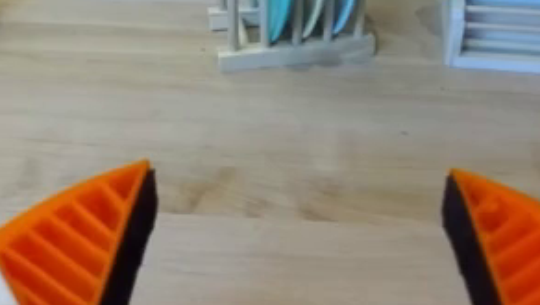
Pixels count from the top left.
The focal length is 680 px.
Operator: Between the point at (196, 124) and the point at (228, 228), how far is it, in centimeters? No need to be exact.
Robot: Estimated: 10 centimeters.
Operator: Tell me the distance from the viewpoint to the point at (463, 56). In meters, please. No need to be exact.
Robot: That's 0.50 meters.
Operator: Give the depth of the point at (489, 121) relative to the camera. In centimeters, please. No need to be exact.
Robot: The depth is 45 centimeters.
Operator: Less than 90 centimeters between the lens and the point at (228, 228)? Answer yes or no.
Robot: Yes
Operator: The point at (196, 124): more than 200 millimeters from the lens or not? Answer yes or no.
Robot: Yes
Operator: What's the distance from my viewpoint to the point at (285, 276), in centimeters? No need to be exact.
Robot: Roughly 35 centimeters.
